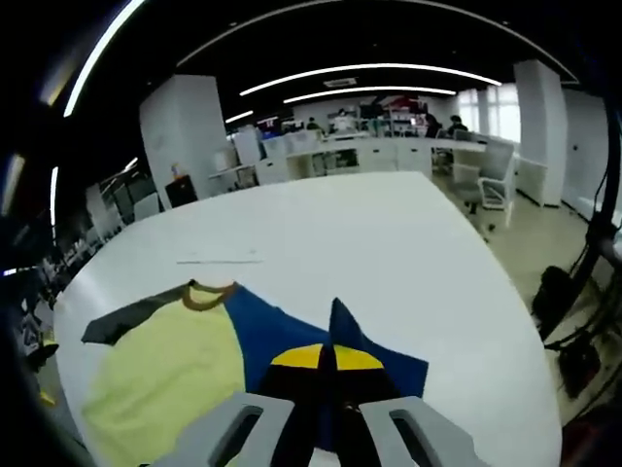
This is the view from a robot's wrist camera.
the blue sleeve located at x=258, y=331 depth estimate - 9.8 in
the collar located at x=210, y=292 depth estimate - 13.3 in
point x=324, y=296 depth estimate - 11.6 in
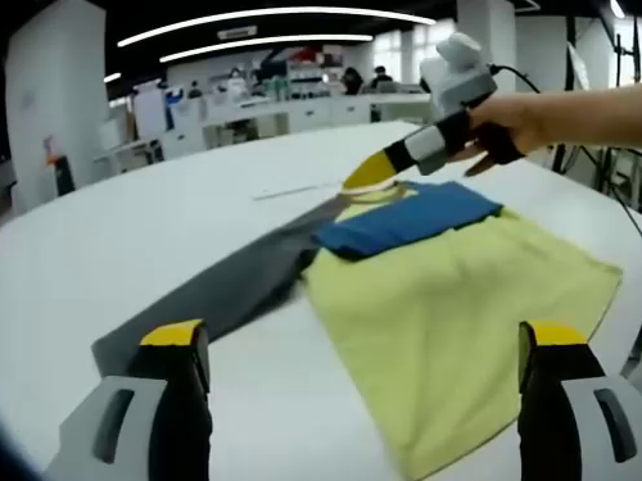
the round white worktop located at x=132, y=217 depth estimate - 20.5 in
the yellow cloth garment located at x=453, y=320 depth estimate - 9.0 in
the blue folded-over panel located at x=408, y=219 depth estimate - 14.9 in
